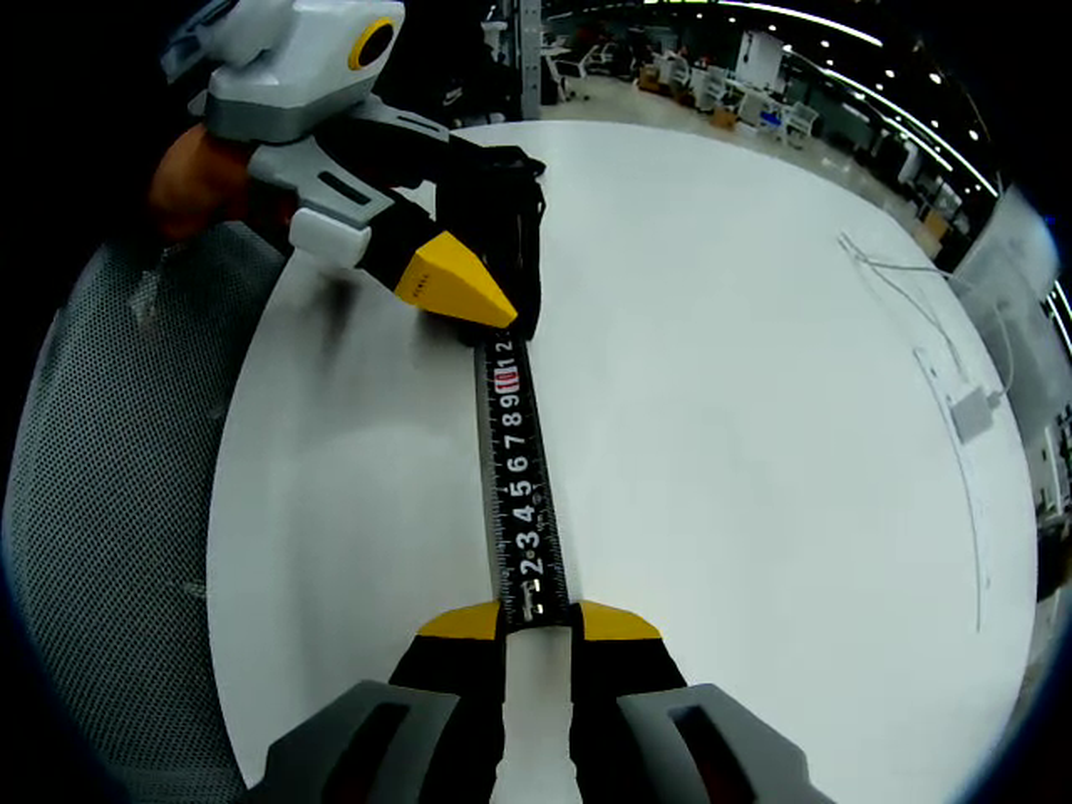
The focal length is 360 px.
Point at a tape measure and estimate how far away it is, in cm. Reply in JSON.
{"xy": [523, 526], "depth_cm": 11.5}
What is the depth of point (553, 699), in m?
0.108
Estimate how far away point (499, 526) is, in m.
0.115
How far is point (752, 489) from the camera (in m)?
0.141
